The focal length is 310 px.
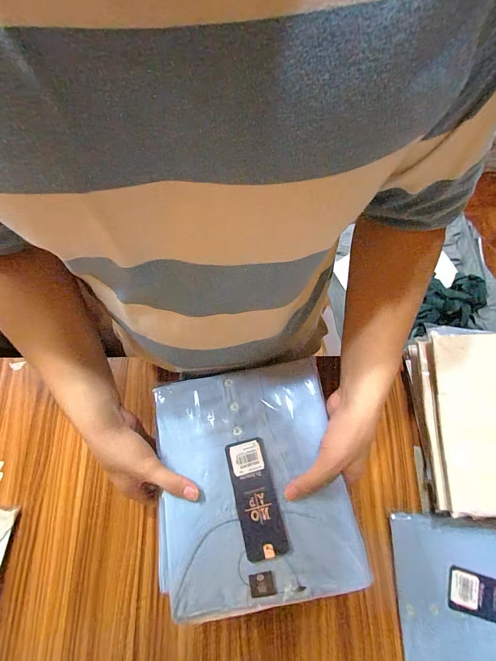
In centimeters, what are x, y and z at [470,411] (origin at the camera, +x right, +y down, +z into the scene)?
(27.0, 9.8, 37.2)

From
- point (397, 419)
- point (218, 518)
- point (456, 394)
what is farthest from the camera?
point (397, 419)

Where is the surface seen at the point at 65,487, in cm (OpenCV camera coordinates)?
(-27.5, 23.6, 46.2)

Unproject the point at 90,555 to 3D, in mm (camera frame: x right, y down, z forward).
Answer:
(-222, 318, 434)

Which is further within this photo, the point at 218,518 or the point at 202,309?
the point at 218,518

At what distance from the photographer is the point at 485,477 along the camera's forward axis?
0.35 metres

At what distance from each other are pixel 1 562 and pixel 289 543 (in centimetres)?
40.3

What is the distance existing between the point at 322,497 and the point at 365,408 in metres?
0.11

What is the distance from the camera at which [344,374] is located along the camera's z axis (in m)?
0.36

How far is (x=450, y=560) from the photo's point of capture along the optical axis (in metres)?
0.40

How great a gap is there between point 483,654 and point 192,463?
0.41 meters

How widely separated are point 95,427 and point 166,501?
0.12 m

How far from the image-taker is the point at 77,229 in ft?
0.66

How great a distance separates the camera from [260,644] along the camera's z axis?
0.40 metres

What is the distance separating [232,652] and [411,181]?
57.9cm

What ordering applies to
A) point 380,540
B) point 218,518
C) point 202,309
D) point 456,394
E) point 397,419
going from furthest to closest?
point 397,419
point 380,540
point 456,394
point 218,518
point 202,309

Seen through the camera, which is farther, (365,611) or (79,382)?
(365,611)

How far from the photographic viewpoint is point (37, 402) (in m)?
0.50

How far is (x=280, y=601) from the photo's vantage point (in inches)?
12.60

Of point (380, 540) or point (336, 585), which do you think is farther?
point (380, 540)

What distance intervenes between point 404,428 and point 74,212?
1.612 ft

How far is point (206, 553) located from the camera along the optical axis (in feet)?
1.08

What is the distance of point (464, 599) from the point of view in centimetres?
38.2
